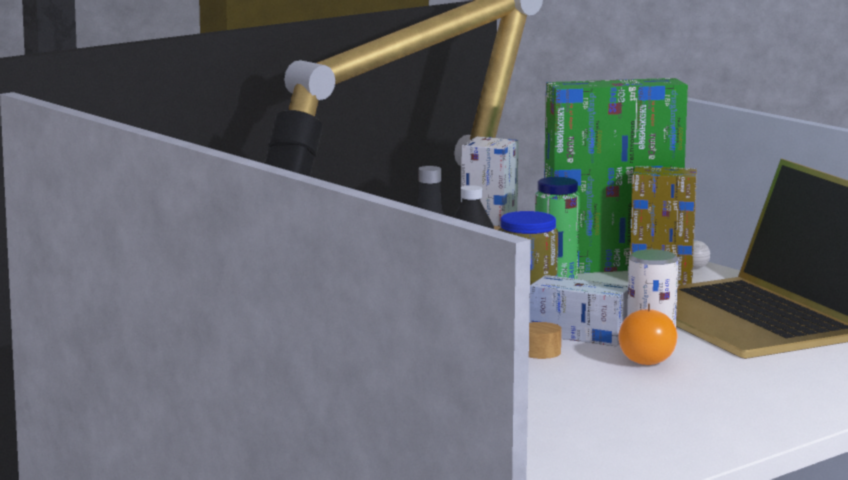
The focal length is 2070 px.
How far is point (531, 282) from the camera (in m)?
2.955
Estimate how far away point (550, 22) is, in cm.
623.0
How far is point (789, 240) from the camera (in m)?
3.013
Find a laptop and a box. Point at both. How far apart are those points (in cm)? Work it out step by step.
Laptop: at (781, 274), depth ≈ 300.9 cm
Box: at (609, 153), depth ≈ 311.0 cm
Offset across the image ≈ 30.1 cm
Depth offset = 311.0 - 300.9 = 10.1 cm
Total distance = sqrt(offset across the image^2 + depth offset^2) = sqrt(30.1^2 + 10.1^2) = 31.7 cm
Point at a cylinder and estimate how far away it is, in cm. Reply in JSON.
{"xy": [544, 340], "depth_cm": 273.9}
